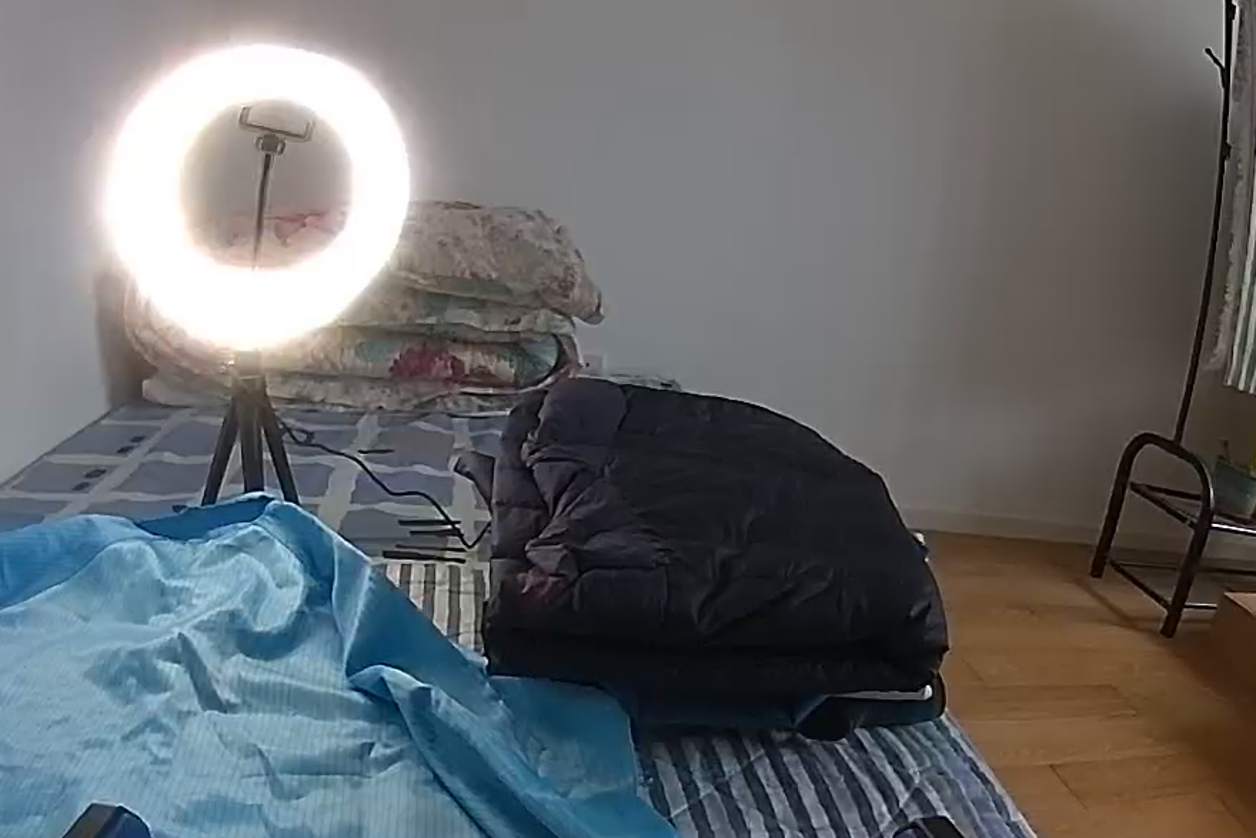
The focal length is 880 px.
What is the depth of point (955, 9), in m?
1.551
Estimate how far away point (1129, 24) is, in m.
1.513
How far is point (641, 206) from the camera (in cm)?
174.4
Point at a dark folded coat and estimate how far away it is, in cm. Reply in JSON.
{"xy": [705, 550], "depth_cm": 52.6}
